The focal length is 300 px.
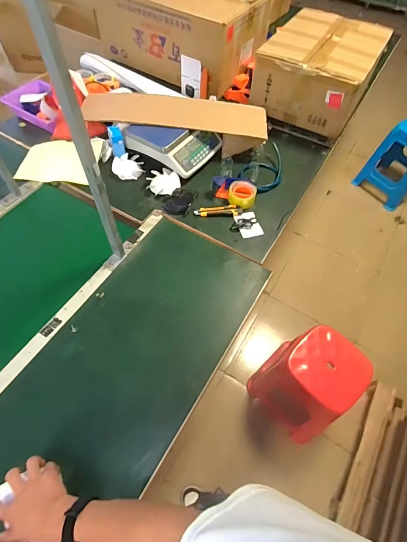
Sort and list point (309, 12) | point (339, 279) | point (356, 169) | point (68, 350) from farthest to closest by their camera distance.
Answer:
point (356, 169), point (339, 279), point (309, 12), point (68, 350)

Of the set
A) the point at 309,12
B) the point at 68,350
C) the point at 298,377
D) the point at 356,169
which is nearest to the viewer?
the point at 68,350

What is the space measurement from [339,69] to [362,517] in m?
1.55

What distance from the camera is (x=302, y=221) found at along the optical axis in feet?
5.97

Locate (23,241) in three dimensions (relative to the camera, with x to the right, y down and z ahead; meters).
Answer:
(-0.620, -0.100, 1.050)

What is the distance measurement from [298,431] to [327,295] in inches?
29.46

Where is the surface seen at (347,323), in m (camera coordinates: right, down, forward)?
(0.748, 0.270, 1.580)

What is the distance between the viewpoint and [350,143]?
2.25 metres

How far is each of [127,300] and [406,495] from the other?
956 millimetres

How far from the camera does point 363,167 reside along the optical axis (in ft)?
6.55

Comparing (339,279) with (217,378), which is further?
(339,279)

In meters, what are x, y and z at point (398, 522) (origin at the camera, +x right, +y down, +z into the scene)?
(0.536, 0.694, 0.841)

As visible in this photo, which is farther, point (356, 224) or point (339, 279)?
point (356, 224)

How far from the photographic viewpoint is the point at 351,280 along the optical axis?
1666mm

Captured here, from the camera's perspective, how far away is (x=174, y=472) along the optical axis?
1197 mm

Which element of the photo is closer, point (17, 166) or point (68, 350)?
point (68, 350)

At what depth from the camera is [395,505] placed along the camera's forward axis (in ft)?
2.90

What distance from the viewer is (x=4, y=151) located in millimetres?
1090

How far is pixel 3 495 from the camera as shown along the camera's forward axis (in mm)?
510

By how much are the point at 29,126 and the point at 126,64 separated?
0.54m

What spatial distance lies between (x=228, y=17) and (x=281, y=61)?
28.7 centimetres

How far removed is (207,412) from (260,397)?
23.8cm

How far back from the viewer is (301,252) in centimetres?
176.1
